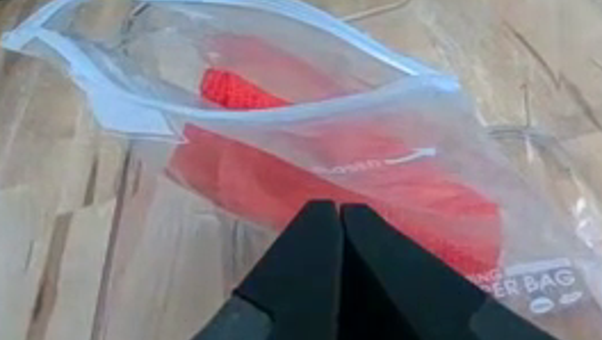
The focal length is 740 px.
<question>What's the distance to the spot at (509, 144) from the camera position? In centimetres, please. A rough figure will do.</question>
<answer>It's 34 centimetres away.</answer>
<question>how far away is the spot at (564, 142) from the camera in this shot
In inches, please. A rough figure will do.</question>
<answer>I'd estimate 13 inches.</answer>
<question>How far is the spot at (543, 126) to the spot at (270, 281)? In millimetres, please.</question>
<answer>They're about 285 millimetres apart.</answer>
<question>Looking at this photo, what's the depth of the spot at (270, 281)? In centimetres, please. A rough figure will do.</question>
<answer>Looks like 8 centimetres.</answer>
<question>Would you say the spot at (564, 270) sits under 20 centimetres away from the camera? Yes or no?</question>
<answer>no</answer>
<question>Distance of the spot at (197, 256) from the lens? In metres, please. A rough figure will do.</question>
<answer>Close to 0.33 metres.</answer>
